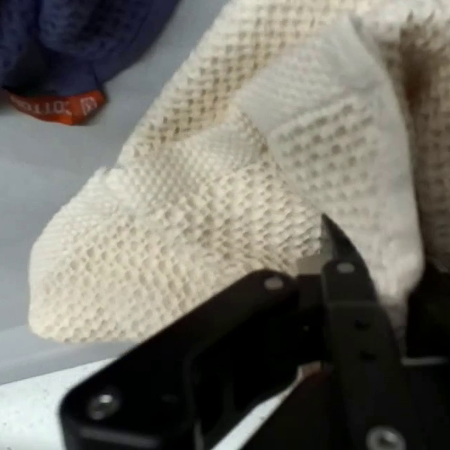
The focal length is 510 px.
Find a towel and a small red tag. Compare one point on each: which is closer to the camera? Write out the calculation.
Towel: pixel (429, 103), depth ≈ 12.9 cm
Small red tag: pixel (65, 110), depth ≈ 18.7 cm
Compare the depths: 12.9 < 18.7
Closer: towel
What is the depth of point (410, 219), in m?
0.122
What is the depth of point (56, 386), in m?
0.269
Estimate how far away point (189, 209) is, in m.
0.144
